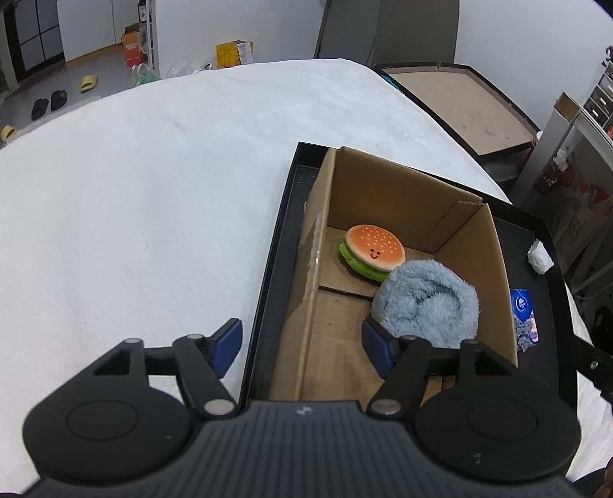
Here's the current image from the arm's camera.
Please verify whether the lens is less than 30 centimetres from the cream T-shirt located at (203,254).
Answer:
I can't see the cream T-shirt here.
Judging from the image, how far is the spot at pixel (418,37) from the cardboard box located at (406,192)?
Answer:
Around 70.8 centimetres.
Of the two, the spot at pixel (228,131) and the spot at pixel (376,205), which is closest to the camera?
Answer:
That would be the spot at pixel (376,205).
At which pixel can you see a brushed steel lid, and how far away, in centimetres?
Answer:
I'd need a view that shows the brushed steel lid, and this one doesn't.
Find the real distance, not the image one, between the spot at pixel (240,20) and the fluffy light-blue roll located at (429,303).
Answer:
Around 144.4 centimetres, point to point.
